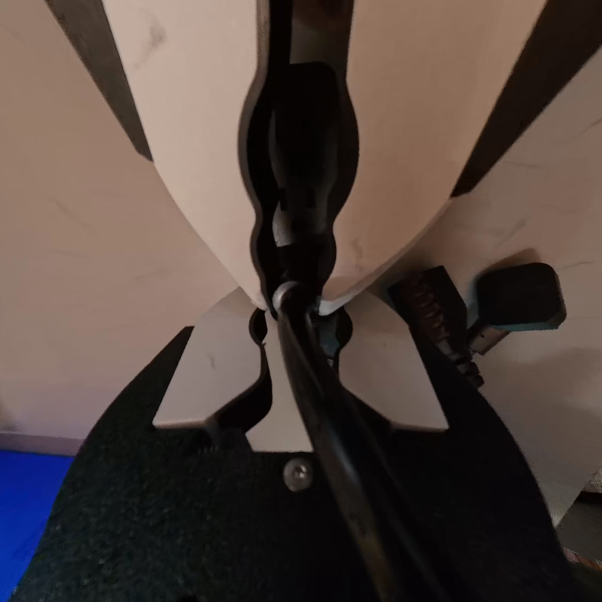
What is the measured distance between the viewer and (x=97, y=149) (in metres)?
0.140

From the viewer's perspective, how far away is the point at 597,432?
0.635 feet

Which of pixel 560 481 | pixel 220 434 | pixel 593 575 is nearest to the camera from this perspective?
pixel 220 434

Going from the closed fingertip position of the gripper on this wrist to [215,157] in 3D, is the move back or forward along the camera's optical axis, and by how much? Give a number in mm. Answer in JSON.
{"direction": "back", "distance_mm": 88}

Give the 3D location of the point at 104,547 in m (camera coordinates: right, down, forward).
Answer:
(-0.031, 0.039, 0.040)

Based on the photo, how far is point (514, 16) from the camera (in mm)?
36

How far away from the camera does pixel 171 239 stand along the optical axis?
0.157 m

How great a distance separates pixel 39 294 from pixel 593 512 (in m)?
0.517

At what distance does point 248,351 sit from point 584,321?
8.36 inches

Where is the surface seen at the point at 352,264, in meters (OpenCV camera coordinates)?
(0.014, -0.010, 0.070)

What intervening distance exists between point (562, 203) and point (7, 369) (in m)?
0.404

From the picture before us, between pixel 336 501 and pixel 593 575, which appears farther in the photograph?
pixel 593 575

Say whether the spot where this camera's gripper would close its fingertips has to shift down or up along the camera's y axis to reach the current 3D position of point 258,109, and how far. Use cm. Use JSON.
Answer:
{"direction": "up", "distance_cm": 2.9}

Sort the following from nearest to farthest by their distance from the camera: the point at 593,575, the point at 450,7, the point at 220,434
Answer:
the point at 450,7 < the point at 220,434 < the point at 593,575

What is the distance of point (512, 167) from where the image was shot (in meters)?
0.131

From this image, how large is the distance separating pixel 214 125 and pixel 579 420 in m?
0.295

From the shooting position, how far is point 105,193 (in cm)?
14.9

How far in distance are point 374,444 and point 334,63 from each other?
157 mm

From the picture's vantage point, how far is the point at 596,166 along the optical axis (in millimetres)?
128

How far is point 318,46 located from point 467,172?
0.383 ft

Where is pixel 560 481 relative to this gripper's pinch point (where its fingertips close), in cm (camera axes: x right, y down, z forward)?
(22.3, 16.6, 7.3)

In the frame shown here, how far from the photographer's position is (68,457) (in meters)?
0.243

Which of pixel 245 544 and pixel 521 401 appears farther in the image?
pixel 521 401

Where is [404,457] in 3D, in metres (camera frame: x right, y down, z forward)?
(0.023, 0.035, 0.056)

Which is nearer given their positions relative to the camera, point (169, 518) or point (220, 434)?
point (169, 518)

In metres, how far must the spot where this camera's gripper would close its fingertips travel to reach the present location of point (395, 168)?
0.095

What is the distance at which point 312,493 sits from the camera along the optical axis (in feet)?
0.153
